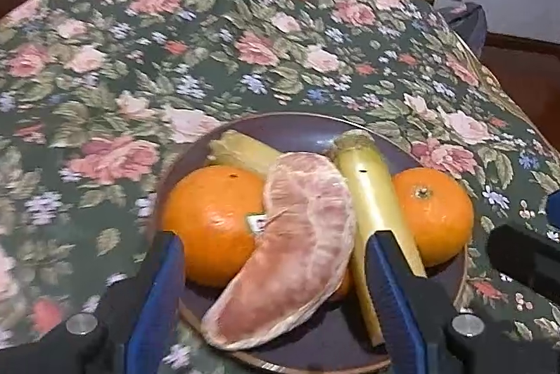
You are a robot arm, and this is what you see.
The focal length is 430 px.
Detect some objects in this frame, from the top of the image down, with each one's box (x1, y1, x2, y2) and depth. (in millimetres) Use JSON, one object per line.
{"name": "peeled pomelo segment", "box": [202, 153, 355, 351], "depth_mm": 189}
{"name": "orange fruit", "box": [160, 165, 265, 288], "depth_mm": 203}
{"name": "orange fruit", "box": [393, 167, 473, 267], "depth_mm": 228}

